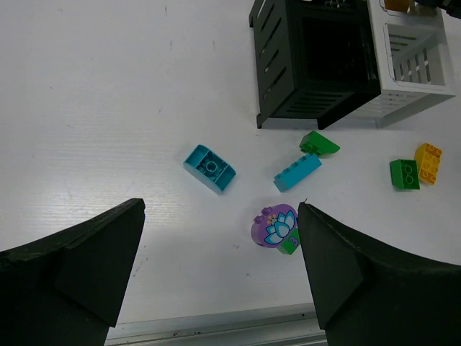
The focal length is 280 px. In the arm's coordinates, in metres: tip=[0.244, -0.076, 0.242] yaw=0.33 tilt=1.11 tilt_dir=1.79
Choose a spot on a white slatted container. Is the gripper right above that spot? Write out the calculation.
White slatted container: pixel (415, 68)
Where the gripper would land: (185, 225)
Offset right in the picture: about 0.290 m
Offset up in the picture: about 0.209 m
Picture right, in the arm's axes = (cos(yaw), sin(yaw)) = (cos(0.33), sin(0.33)) = (0.946, 0.324)
Picture up, in the arm's axes = (-sin(yaw), cos(yaw)) = (-0.324, 0.946)
Move = offset right * picture right + offset up * picture up = 0.290 * (0.946, 0.324) + 0.209 * (-0.324, 0.946) = (0.207, 0.292) m
Target = tip + move = (0.244, -0.076) + (0.207, 0.292) = (0.451, 0.216) m
Length of the move = sqrt(0.207^2 + 0.292^2) = 0.358 m
Lined up (within 0.02 m)? 0.358 >= 0.02, so no
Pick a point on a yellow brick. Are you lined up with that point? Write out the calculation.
Yellow brick: pixel (428, 155)
Where the gripper would land: (185, 225)
Offset right in the picture: about 0.378 m
Offset up in the picture: about 0.117 m
Picture right, in the arm's axes = (cos(yaw), sin(yaw)) = (cos(0.33), sin(0.33)) = (0.946, 0.324)
Picture up, in the arm's axes = (-sin(yaw), cos(yaw)) = (-0.324, 0.946)
Move = offset right * picture right + offset up * picture up = 0.378 * (0.946, 0.324) + 0.117 * (-0.324, 0.946) = (0.320, 0.233) m
Target = tip + move = (0.244, -0.076) + (0.320, 0.233) = (0.564, 0.157) m
Length of the move = sqrt(0.320^2 + 0.233^2) = 0.396 m
Lined up (within 0.02 m)? 0.396 >= 0.02, so no
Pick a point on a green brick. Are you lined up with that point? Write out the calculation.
Green brick: pixel (404, 169)
Where the gripper would land: (185, 225)
Offset right in the picture: about 0.330 m
Offset up in the picture: about 0.090 m
Picture right, in the arm's axes = (cos(yaw), sin(yaw)) = (cos(0.33), sin(0.33)) = (0.946, 0.324)
Picture up, in the arm's axes = (-sin(yaw), cos(yaw)) = (-0.324, 0.946)
Move = offset right * picture right + offset up * picture up = 0.330 * (0.946, 0.324) + 0.090 * (-0.324, 0.946) = (0.283, 0.192) m
Target = tip + move = (0.244, -0.076) + (0.283, 0.192) = (0.527, 0.116) m
Length of the move = sqrt(0.283^2 + 0.192^2) = 0.342 m
Lined up (within 0.02 m)? 0.342 >= 0.02, so no
